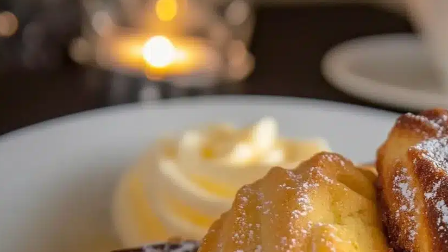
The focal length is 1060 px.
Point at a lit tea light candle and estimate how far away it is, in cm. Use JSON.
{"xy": [158, 56], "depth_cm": 36.7}
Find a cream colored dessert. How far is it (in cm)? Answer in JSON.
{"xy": [199, 177], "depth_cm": 26.6}
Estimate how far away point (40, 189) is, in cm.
26.1
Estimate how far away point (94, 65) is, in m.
0.39
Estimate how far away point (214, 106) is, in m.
0.31
